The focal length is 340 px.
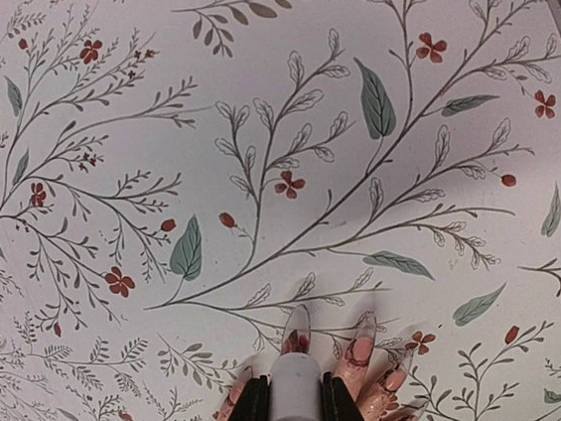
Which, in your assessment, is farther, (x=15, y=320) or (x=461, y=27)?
(x=15, y=320)

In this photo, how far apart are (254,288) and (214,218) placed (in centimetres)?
3.8

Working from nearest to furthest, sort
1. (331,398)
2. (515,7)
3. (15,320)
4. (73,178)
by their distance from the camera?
(331,398) → (515,7) → (73,178) → (15,320)

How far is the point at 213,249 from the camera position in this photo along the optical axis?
0.157 metres

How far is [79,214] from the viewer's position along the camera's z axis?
0.545 ft

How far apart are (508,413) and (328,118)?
0.689ft

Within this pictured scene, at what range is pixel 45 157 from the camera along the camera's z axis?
16.3 centimetres

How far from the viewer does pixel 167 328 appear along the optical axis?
172 mm

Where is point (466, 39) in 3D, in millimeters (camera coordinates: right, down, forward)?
(81, -76, 120)

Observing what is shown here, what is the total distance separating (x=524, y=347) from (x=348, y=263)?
0.388 feet

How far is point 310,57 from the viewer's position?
133 millimetres

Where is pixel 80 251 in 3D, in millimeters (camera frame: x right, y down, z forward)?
(-115, 23, 171)

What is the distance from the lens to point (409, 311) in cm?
15.0

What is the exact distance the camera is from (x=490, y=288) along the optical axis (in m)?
0.141

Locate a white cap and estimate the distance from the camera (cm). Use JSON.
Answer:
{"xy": [295, 405], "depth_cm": 7.3}

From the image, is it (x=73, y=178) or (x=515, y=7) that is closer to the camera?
(x=515, y=7)

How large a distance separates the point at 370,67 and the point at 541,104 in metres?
0.085

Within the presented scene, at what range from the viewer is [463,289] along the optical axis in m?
0.143
